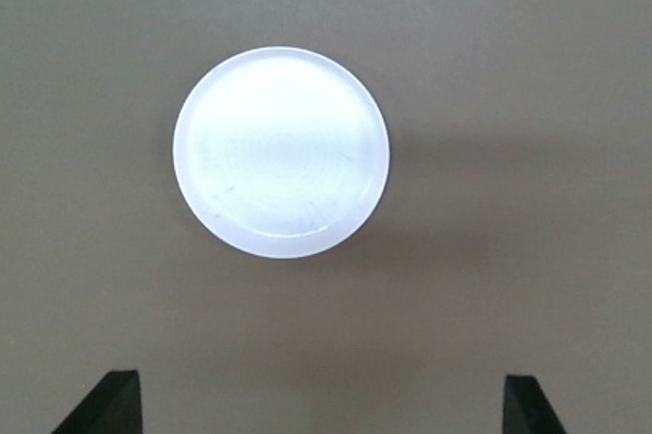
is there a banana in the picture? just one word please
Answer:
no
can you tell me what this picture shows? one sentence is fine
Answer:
a round white plate-like object sits on a plain grey-brown surface, with two dark gripper fingers poking in at the bottom.
Would you say the white plate at pixel <282, 152> is left or right of the gripper?
Answer:
left
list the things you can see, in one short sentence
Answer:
a round white plate or lid, a plain brownish surface and two dark gripper tips.
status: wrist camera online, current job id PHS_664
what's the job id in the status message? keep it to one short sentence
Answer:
the job id is PHS_664.
Tell me how far into the scene the white plate at pixel <282, 152> sits, measured from the camera. I need it in mm.
Answer:
540
